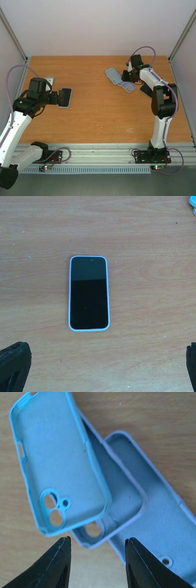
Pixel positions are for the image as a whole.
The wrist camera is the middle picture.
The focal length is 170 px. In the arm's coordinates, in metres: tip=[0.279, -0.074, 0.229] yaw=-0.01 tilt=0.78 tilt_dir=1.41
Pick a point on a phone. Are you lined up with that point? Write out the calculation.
Phone: at (89, 294)
Spot straight below the gripper: (91, 349)
Offset right in the image ≈ -0.007 m
Offset up in the image ≈ 0.101 m
Image right, in the arm's axes = (cos(yaw), sin(yaw)) = (cos(-0.01), sin(-0.01)) = (1.000, -0.010)
Image up, in the arm's axes = (-sin(yaw), cos(yaw)) = (0.010, 1.000)
Move = offset right × image right + offset up × image up = -0.007 × (1.000, -0.010) + 0.101 × (0.010, 1.000) = (-0.006, 0.101) m
New position = tip + move = (0.279, -0.074) + (-0.006, 0.101) = (0.273, 0.027) m
Distance to move = √((-0.006)² + 0.101²) = 0.101 m
Lined up (within 0.02 m)? 0.101 ≥ 0.02, so no
